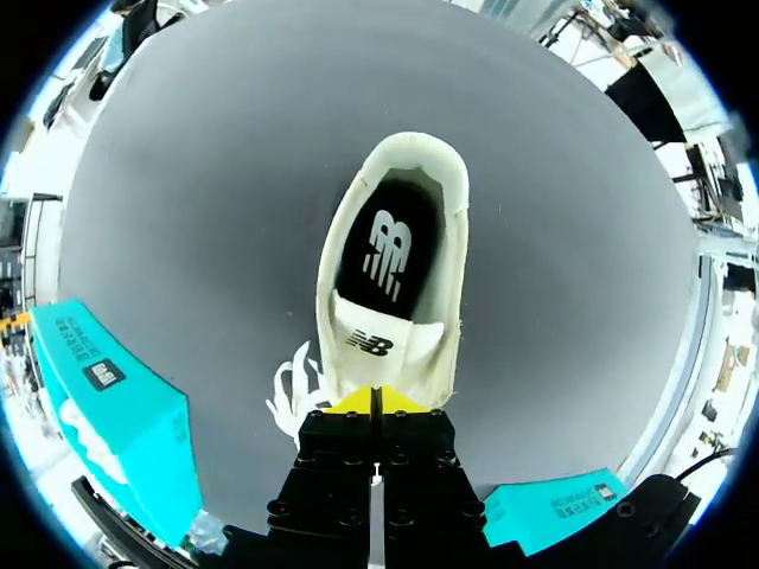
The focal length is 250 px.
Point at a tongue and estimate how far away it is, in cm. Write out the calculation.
Pixel: (381, 346)
Edges: (334, 339), (423, 365)
Apparent span = sqrt((423 - 334)^2 + (365 - 339)^2) = 93 px
Real span ≈ 4.3 cm
Distance = focal length * real span / apparent span = 250 * 4.3 / 93 = 11.6 cm
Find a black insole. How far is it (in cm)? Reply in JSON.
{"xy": [388, 254], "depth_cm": 17.1}
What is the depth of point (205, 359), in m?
0.217
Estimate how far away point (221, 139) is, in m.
0.193
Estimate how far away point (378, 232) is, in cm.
16.8
